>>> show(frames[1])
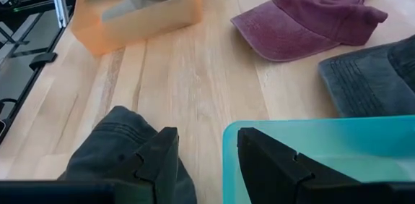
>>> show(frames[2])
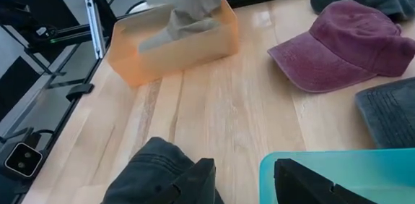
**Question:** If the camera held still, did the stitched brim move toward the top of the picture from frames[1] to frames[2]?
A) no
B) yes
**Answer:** A)

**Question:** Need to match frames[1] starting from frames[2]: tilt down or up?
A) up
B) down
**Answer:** B)

